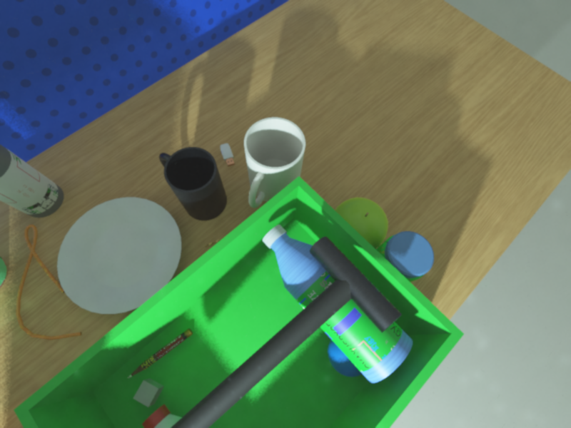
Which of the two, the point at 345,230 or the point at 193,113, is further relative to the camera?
the point at 193,113

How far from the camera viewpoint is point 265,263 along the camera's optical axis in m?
0.485

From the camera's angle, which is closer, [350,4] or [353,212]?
[353,212]

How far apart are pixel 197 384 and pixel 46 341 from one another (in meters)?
0.217

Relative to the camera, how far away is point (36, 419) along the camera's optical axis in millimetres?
305

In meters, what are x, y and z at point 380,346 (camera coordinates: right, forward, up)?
(0.100, 0.335, -0.139)

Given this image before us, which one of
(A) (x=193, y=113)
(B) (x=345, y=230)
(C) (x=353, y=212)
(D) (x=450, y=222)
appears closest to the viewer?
(B) (x=345, y=230)

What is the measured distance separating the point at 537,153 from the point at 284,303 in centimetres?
53.3

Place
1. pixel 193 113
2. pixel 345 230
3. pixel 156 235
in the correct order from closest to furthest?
pixel 345 230 < pixel 156 235 < pixel 193 113

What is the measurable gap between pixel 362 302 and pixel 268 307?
184 mm

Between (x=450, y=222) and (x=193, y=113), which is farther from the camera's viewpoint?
(x=193, y=113)

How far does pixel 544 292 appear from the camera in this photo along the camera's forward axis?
3.621ft

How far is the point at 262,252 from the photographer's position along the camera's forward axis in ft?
1.610

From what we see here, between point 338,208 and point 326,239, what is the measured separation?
122 millimetres

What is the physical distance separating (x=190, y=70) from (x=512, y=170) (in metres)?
0.625

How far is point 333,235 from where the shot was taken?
1.396 feet

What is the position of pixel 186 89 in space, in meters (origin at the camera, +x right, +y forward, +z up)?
(-0.188, 0.606, 0.237)

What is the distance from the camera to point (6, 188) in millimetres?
419

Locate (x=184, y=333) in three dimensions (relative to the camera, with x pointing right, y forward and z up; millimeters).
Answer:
(-138, 435, -164)

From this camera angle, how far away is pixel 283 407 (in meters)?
0.415

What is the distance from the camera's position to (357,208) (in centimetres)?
44.5

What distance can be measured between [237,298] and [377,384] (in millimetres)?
217

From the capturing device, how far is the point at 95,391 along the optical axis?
0.414 m
